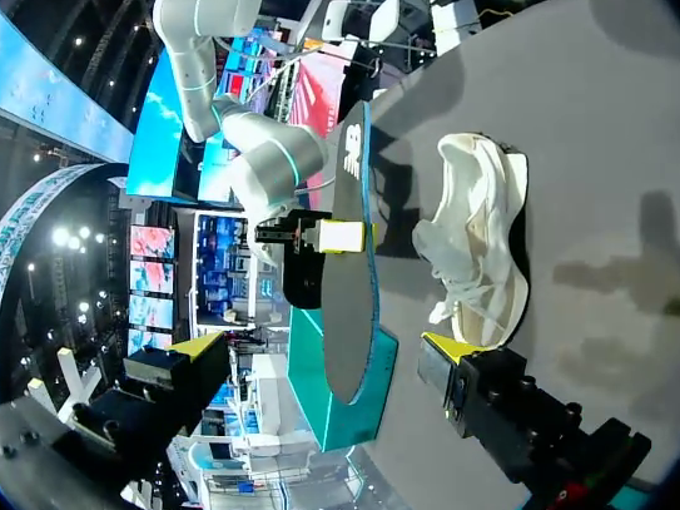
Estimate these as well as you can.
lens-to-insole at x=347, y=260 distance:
21.5 cm
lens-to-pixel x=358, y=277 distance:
19.6 cm
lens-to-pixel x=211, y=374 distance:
8.6 cm
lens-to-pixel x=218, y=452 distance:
377.7 cm
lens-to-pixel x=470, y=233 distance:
24.7 cm
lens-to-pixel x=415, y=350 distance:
47.5 cm
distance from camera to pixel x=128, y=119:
404.0 cm
